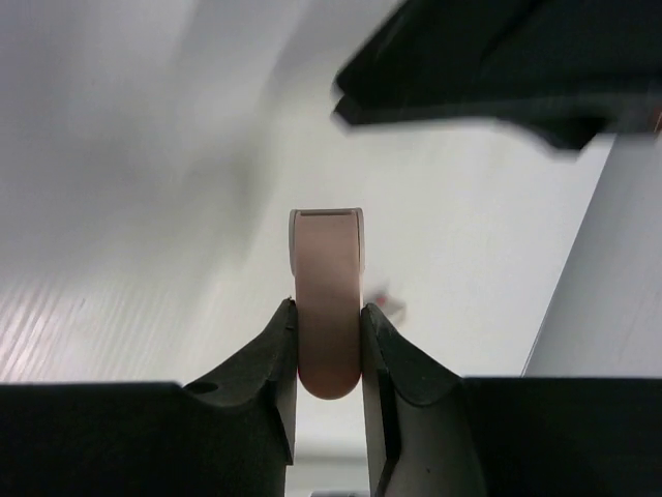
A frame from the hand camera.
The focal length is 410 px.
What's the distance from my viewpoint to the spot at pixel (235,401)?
6.2 centimeters
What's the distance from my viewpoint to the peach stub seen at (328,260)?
13.7 centimeters
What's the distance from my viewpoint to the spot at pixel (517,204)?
43.0 centimeters
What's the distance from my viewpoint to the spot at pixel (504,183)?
40.8 centimeters
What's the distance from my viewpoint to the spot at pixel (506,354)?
48.8 centimeters
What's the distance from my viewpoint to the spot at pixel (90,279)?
21.3 centimeters
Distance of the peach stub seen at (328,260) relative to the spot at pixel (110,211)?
14.0 centimeters
